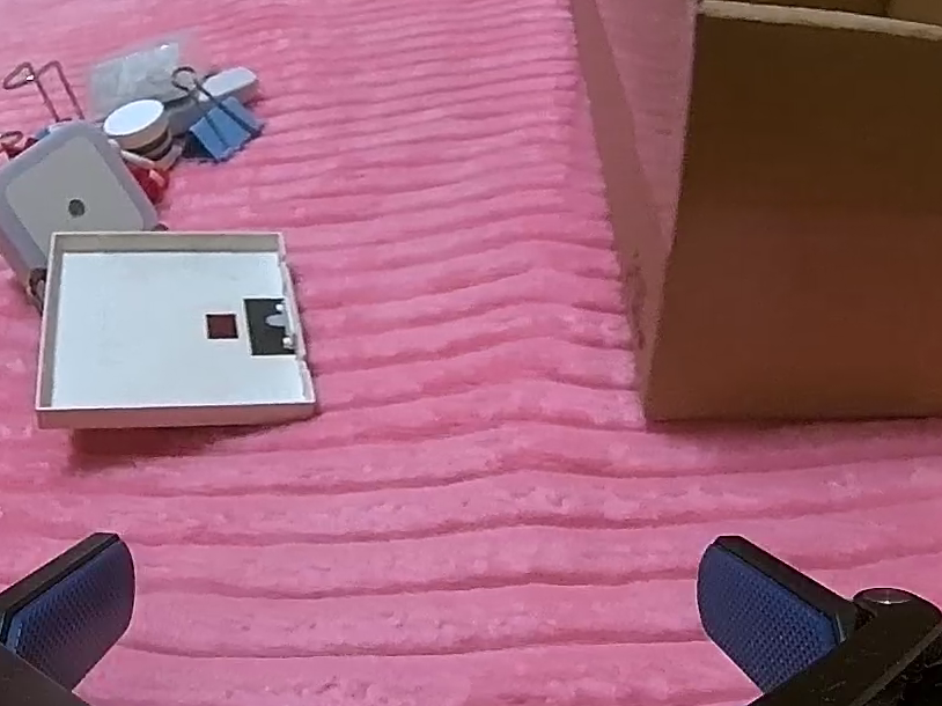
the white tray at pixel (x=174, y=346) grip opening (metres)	0.088
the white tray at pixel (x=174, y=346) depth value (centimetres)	28.3
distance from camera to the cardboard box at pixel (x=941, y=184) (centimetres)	18.6
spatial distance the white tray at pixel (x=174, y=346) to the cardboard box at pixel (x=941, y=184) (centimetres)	23.7
